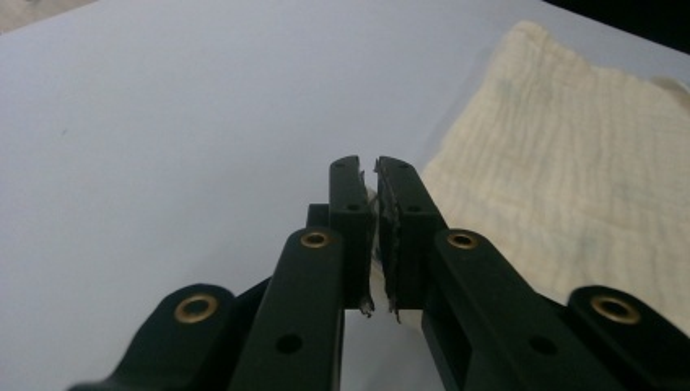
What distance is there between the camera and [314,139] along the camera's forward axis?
0.679 ft

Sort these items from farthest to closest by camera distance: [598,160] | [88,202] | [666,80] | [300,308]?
[666,80], [598,160], [88,202], [300,308]

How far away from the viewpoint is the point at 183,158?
0.642 ft

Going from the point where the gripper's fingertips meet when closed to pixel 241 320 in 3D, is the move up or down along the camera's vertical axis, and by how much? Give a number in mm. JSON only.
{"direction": "down", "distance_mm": 21}

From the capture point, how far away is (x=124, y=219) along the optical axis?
0.173 m

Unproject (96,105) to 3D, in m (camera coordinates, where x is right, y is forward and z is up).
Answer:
(-0.155, 0.218, 0.056)

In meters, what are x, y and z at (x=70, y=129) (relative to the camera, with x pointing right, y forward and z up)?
(-0.161, 0.205, 0.039)

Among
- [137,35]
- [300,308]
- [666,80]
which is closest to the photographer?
[300,308]

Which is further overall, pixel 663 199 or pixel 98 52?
pixel 98 52

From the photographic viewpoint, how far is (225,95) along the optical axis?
22.7cm

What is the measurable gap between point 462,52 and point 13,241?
0.952 feet

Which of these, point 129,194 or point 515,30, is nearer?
point 129,194

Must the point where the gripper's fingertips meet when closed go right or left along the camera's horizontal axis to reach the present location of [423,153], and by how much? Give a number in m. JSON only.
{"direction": "right", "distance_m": 0.035}

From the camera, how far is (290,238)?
0.078 m

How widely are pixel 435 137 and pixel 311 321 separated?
0.573 ft

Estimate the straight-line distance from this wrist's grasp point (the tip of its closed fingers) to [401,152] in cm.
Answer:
9.8

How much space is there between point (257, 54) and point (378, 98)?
9.5 centimetres

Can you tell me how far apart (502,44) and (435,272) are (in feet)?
0.741

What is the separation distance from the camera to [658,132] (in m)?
0.219

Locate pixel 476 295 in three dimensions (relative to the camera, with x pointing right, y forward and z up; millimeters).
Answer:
(22, 61, -17)

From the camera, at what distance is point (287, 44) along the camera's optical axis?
0.260 metres

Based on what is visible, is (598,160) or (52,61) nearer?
(598,160)

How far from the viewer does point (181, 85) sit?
231 mm

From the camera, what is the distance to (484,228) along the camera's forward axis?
17.6 centimetres

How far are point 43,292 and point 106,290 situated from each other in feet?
0.087

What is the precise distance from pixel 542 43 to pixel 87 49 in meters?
0.320

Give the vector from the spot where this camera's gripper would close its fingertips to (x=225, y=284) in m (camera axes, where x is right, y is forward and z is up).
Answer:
(-0.063, 0.044, -0.037)
